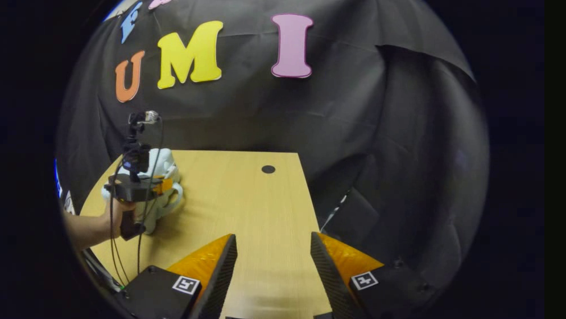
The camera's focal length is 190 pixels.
<question>As seen in the photo, which lies farther from the camera: the point at (351, 74) or the point at (206, 277)?</question>
<answer>The point at (351, 74).</answer>
<question>Is it the point at (362, 142) or the point at (190, 192) that's closer to the camera?</question>
<answer>The point at (190, 192).</answer>
<question>the depth at the point at (190, 164) in cm?</question>
<answer>67.2 cm.</answer>
<question>How far away does the point at (219, 225) sit from the point where this was shot in cm?</question>
<answer>43.3 cm.</answer>
<question>What is the distance between the camera and the point at (232, 223) in cm?</question>
<answer>44.6 cm.</answer>
<question>Give an estimate of the distance between the point at (206, 277) and the point at (190, 164). I need it in cm.</question>
<answer>68.4 cm.</answer>
